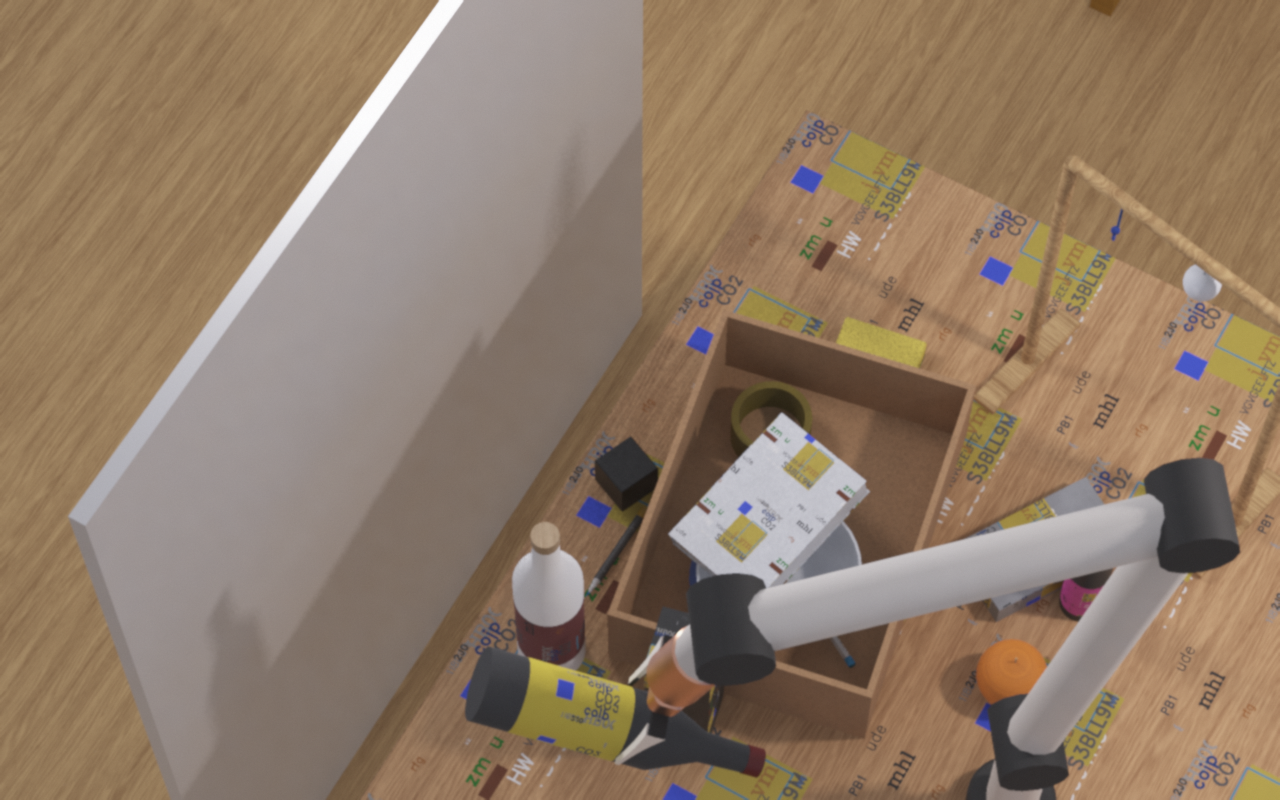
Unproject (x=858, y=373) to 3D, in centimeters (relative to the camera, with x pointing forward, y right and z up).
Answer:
(372.0, 24.9, 3.0)

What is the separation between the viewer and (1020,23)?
4934 millimetres

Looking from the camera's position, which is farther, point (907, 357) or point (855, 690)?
point (907, 357)

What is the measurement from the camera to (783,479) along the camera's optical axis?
3.601 m

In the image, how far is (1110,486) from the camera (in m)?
3.743

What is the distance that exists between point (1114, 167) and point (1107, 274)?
0.977 meters

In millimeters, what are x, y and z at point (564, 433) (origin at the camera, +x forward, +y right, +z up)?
(4614, -107, -47)

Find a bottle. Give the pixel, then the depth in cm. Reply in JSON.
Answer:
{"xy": [549, 602], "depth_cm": 345.7}

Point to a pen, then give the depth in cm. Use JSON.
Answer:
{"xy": [618, 549], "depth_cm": 369.5}

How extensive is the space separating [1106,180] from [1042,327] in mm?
452

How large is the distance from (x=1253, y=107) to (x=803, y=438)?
1528mm

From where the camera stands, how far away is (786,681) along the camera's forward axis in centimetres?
353.3

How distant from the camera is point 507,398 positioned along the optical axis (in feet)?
13.990

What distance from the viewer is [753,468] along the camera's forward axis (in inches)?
142.20

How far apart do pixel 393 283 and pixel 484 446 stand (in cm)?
67.2

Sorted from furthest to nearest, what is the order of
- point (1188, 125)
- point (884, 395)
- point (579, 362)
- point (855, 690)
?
point (1188, 125)
point (579, 362)
point (884, 395)
point (855, 690)

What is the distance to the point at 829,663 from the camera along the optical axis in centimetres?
363.8

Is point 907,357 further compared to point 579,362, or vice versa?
point 579,362

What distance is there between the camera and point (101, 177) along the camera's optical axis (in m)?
4.808
